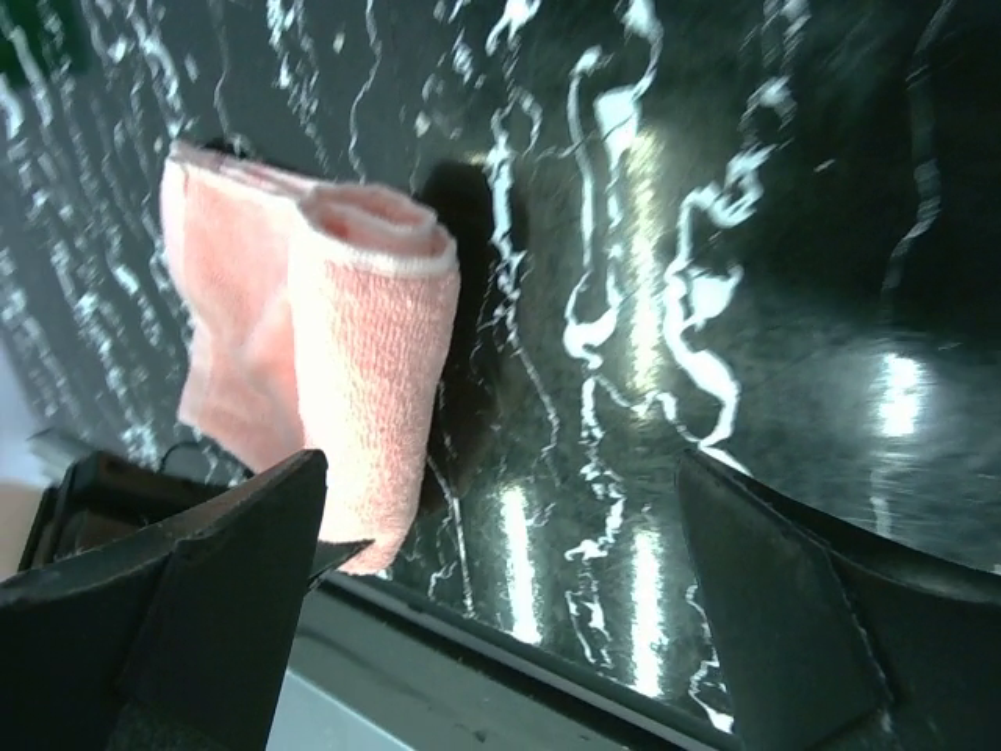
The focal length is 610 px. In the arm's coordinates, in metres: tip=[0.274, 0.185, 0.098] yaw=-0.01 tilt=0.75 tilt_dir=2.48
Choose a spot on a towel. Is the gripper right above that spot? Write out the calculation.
Towel: at (318, 285)
Going straight down, the gripper lands at: (654, 347)
Gap right in the image ≈ -0.092 m
Gap up in the image ≈ 0.023 m
Image right, in the arm's axes = (cos(yaw), sin(yaw)) = (cos(-0.01), sin(-0.01)) = (1.000, -0.010)
Image up, in the arm's axes = (-sin(yaw), cos(yaw)) = (0.010, 1.000)
Move = gap right × image right + gap up × image up = -0.092 × (1.000, -0.010) + 0.023 × (0.010, 1.000) = (-0.092, 0.024) m
Goal = tip + move = (0.274, 0.185) + (-0.092, 0.024) = (0.182, 0.209) m
Distance to move = √((-0.092)² + 0.024²) = 0.095 m
Lined up (within 0.02 m)? 0.095 ≥ 0.02, so no
